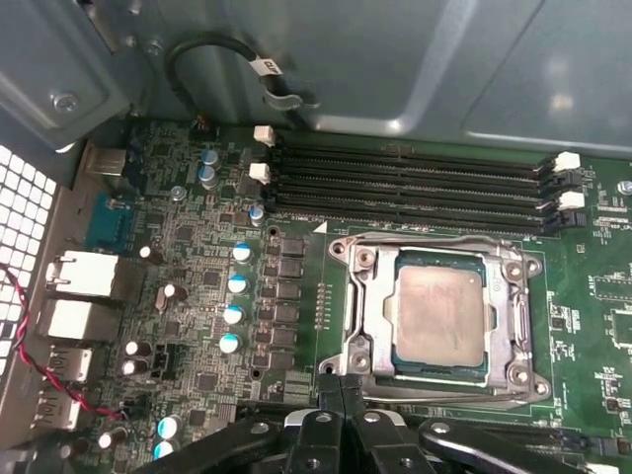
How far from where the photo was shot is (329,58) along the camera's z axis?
0.538 ft

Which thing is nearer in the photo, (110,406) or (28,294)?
(28,294)

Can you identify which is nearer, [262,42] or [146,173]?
[262,42]

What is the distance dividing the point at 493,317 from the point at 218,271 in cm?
12.7

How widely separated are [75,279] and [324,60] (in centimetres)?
13.5

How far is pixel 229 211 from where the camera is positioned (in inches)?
7.61

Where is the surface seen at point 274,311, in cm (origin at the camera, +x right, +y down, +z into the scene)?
(-1.8, 3.2, 17.9)

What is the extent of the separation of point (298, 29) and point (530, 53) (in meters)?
0.09

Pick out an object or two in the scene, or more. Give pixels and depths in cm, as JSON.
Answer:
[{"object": "cpu cover", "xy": [513, 316], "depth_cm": 17.6}]

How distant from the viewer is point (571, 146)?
0.658 ft

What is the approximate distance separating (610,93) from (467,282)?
0.10m

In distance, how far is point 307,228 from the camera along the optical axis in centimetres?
19.2

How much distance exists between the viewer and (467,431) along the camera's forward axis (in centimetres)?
10.2

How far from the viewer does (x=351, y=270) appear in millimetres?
181

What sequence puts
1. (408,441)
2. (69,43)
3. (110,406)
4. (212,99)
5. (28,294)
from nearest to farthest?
(408,441) → (69,43) → (28,294) → (110,406) → (212,99)

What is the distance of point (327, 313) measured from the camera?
0.18 m

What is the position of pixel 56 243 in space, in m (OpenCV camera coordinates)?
(-0.104, 0.001, 0.157)

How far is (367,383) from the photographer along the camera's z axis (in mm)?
170
